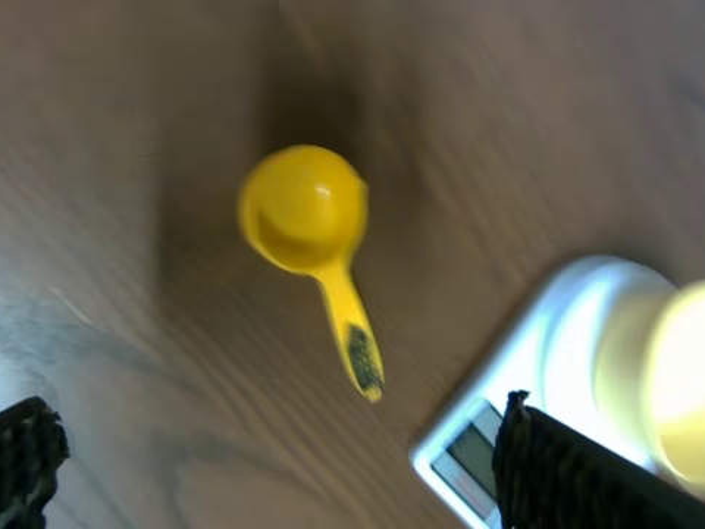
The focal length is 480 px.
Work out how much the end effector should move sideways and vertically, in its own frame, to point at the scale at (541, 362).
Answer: It's 0.167 m right and 0.119 m down.
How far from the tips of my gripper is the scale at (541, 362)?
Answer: 0.272 m away.
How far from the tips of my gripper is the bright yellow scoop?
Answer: 0.181 m away.
